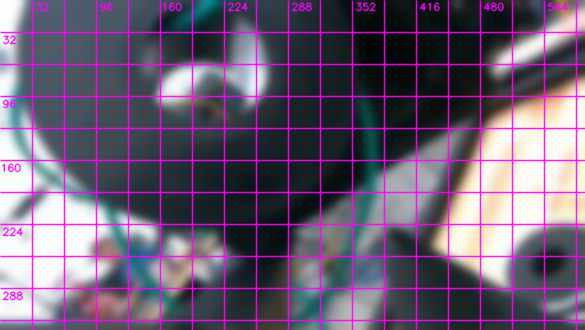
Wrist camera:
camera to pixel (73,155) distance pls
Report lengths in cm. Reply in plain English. Pixel (73,155) appears at a camera distance of 7.2 cm.
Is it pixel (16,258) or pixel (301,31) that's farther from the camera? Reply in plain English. Comparing pixel (301,31) and pixel (16,258), the more distant object is pixel (16,258).
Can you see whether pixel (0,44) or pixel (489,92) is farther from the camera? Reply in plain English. Between pixel (0,44) and pixel (489,92), the greater distance from the camera belongs to pixel (0,44).
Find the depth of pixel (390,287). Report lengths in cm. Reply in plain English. The picture puts pixel (390,287) at a depth of 9.3 cm.
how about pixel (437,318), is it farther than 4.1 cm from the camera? Yes.
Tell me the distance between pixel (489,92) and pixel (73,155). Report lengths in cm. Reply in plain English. The straight-line distance between pixel (489,92) and pixel (73,155) is 9.5 cm.
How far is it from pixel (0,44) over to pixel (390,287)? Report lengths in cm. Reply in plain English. The segment joining pixel (0,44) and pixel (390,287) has a length of 356.5 cm.
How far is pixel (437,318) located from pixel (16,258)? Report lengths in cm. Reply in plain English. The real-world distance between pixel (437,318) and pixel (16,258) is approximately 338.5 cm.
